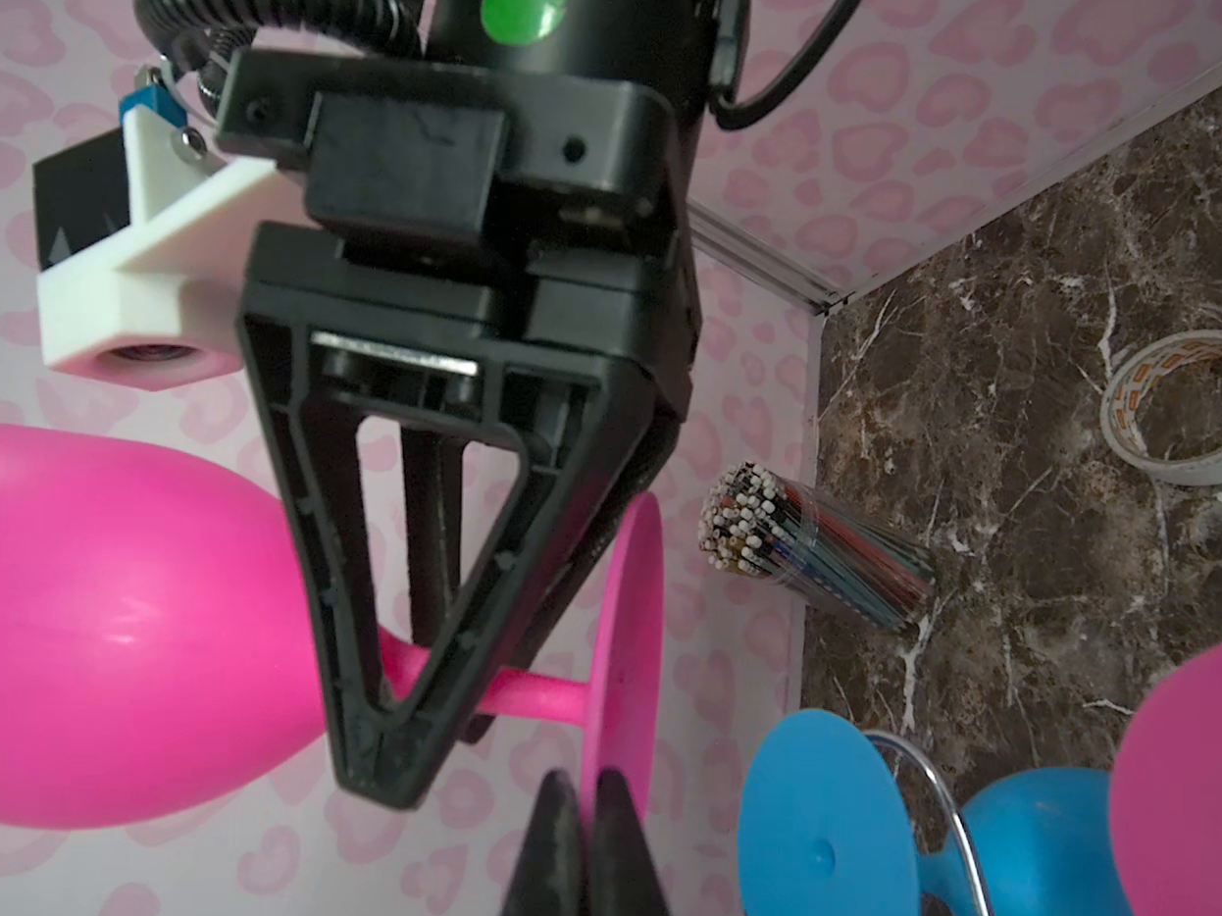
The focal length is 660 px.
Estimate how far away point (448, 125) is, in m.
0.086
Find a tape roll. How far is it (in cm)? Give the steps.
Location: (1183, 350)
Edges: (1201, 330), (1201, 485)
Size in the image = 485 - 330 = 155 px
Real size ≈ 9.4 cm
Depth = focal length × real size / size in the image = 660 × 9.4 / 155 = 40.0 cm
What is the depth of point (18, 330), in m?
0.484
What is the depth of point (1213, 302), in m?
0.436
